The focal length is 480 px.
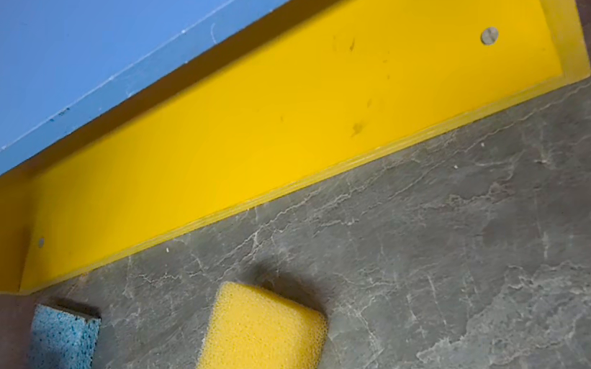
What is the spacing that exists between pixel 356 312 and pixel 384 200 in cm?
6.3

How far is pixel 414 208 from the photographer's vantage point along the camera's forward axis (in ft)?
0.881

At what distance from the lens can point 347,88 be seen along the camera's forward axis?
0.304 metres

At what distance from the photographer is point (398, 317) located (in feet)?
0.848

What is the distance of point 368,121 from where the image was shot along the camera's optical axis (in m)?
0.288

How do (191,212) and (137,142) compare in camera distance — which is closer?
(191,212)

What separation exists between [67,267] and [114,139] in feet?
0.359

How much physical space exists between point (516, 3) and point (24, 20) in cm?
24.8

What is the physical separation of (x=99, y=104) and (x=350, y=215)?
143 mm

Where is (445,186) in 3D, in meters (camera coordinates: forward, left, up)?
(0.260, -0.084, -0.001)

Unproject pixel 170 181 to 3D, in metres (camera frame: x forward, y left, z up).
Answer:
(0.393, 0.090, 0.001)

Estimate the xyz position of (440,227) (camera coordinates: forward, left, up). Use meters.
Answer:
(0.256, -0.081, -0.022)

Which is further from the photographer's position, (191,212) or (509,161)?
(191,212)

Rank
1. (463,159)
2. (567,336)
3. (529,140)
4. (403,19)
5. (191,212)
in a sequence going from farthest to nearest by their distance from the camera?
(191,212) → (403,19) → (463,159) → (529,140) → (567,336)

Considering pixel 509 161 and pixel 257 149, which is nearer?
pixel 509 161

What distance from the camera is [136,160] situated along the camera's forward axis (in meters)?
0.425

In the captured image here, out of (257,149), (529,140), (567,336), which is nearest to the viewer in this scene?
(567,336)

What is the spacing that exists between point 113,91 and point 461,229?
173 millimetres

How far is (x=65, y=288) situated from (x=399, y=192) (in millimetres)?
331

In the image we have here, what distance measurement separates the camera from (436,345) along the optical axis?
9.49 inches

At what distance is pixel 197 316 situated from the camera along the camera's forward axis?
1.169 ft

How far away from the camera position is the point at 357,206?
0.962 feet

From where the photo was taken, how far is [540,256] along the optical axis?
21.8cm
